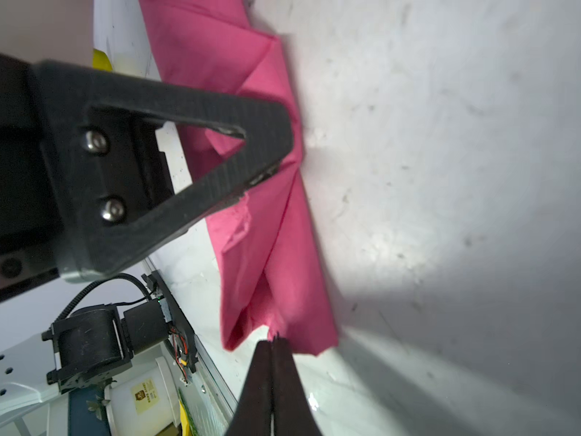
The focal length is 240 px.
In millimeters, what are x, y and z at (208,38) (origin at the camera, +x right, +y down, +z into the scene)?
(-30, -62, 86)

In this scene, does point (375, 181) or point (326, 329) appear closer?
point (375, 181)

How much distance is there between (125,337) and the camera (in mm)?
319

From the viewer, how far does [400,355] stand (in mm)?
77

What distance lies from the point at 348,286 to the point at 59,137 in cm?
10.0

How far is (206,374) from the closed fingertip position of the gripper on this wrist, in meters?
0.258

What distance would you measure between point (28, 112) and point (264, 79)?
0.233 ft

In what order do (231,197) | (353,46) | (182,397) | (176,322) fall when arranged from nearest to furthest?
(353,46)
(231,197)
(176,322)
(182,397)

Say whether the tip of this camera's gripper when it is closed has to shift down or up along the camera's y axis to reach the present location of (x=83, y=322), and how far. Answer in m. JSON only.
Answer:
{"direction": "down", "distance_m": 0.077}

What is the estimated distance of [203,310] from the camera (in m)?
0.238

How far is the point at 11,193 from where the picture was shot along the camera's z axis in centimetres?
6.2

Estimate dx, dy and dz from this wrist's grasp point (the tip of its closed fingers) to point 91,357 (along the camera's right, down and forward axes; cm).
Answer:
(-23.0, 10.9, 18.3)

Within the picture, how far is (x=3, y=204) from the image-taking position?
6.0cm

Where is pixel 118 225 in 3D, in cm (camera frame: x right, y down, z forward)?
(-5.6, 0.2, 7.5)

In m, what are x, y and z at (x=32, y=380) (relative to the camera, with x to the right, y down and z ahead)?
(-0.279, 0.164, 0.245)

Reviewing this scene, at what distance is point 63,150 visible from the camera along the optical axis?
67 millimetres

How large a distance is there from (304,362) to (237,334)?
3.6 centimetres

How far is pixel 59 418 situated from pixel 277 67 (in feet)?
2.650

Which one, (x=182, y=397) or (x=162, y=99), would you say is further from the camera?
(x=182, y=397)

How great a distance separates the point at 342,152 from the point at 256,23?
55 millimetres

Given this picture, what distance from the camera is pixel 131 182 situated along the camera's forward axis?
3.26 inches

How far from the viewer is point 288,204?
0.089 m

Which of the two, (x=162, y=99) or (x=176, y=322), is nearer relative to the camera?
(x=162, y=99)

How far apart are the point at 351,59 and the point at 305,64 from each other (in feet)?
0.054

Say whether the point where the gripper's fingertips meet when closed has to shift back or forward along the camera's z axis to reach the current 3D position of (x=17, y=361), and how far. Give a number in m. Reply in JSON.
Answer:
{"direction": "forward", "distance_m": 0.152}

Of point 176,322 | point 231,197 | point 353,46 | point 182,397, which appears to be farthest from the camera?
point 182,397

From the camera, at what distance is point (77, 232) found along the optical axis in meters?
0.070
